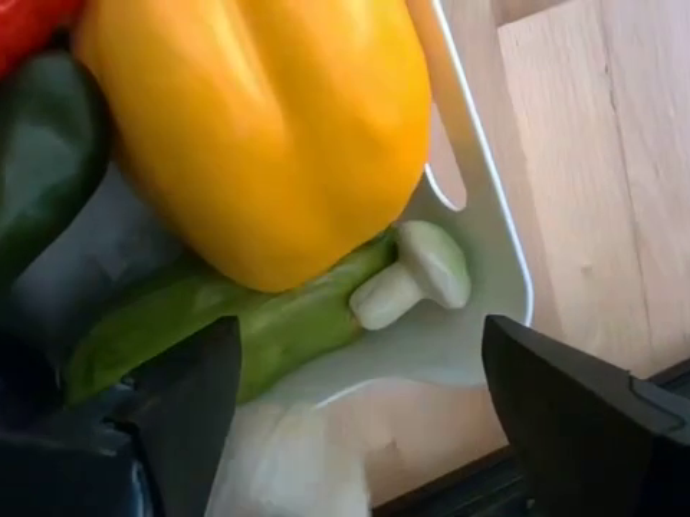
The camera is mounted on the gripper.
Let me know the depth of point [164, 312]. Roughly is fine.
about 13 centimeters

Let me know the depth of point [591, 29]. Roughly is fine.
about 20 centimeters

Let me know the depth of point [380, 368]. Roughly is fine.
about 15 centimeters

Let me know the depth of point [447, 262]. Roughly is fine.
about 13 centimeters

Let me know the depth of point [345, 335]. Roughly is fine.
about 14 centimeters

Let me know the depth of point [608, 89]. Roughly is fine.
about 21 centimeters

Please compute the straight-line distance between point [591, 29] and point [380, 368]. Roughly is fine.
about 17 centimeters

